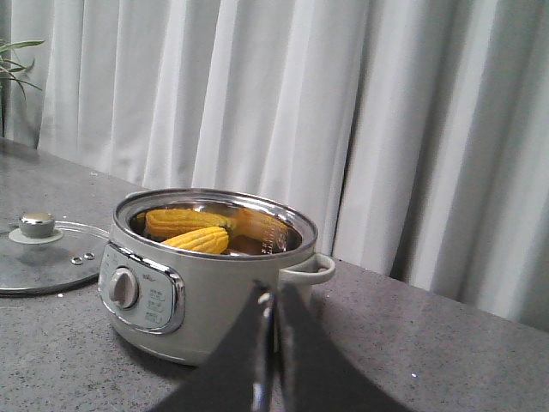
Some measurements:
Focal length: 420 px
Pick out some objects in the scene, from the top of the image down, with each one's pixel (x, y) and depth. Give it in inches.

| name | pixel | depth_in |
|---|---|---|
| green plant | [10, 67] | 50.5 |
| white curtain | [413, 136] | 28.4 |
| yellow corn cob | [170, 222] | 21.9 |
| yellow corn cob | [210, 239] | 21.0 |
| silver pot lid | [39, 254] | 24.5 |
| silver metal pot | [177, 305] | 15.8 |

